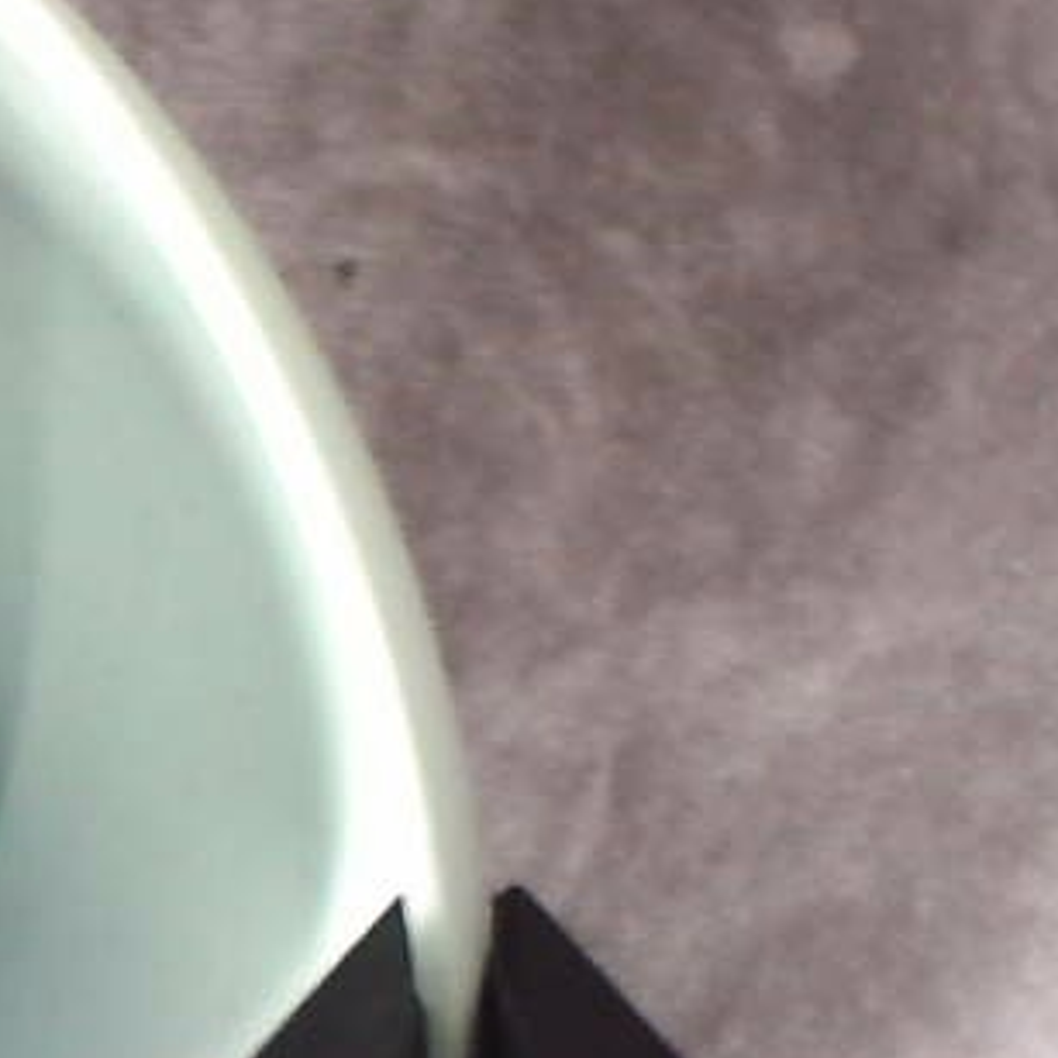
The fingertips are 0.07 meters off the work surface.
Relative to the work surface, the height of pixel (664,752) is 0.00 meters.
